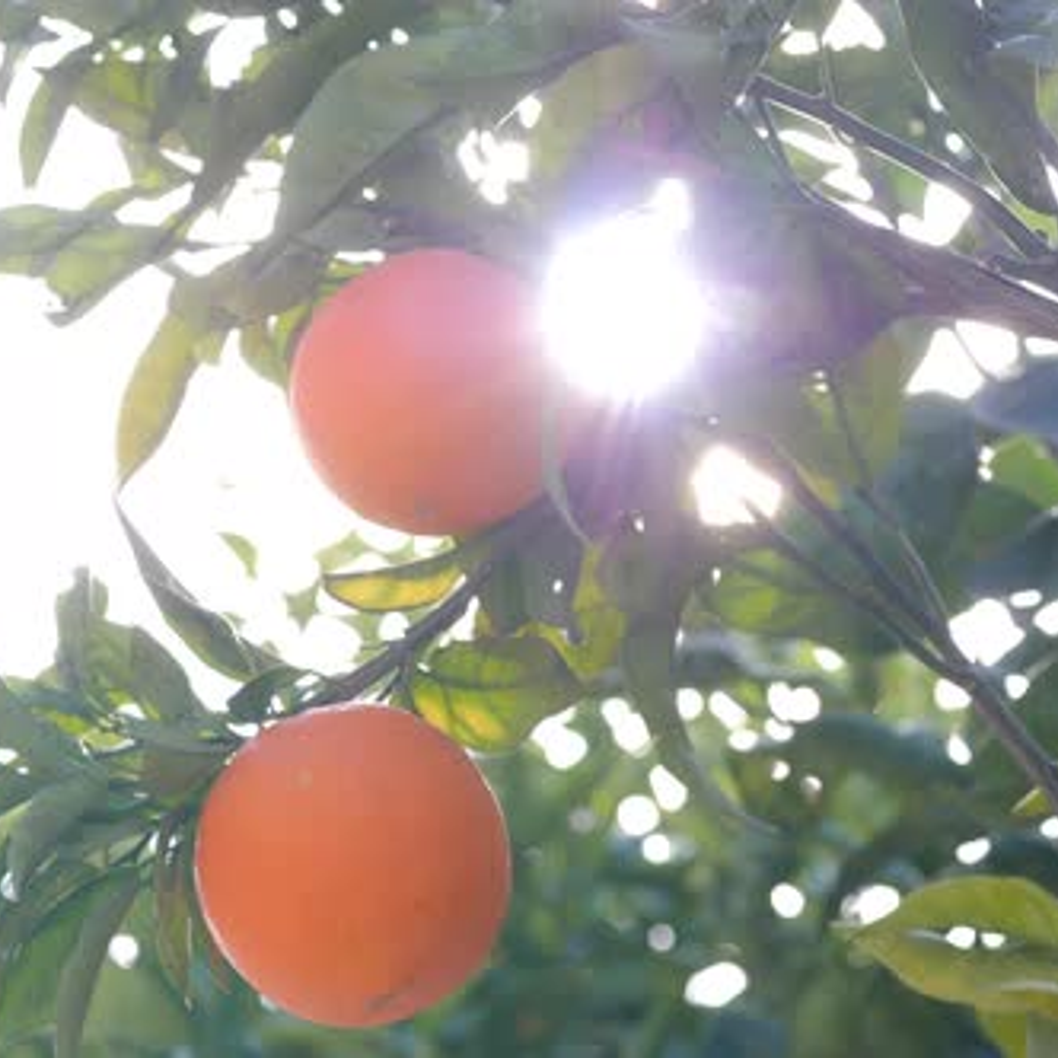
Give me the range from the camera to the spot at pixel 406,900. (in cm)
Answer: It's 81.9 centimetres away.
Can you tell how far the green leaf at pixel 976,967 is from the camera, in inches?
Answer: It's roughly 34.1 inches from the lens.
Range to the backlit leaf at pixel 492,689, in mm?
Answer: 877 millimetres or so.
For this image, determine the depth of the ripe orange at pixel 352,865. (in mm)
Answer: Somewhere near 816 millimetres.
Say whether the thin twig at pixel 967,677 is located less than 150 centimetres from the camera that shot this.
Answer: Yes.
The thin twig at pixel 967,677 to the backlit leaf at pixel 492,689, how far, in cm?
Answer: 12.0 centimetres or so.
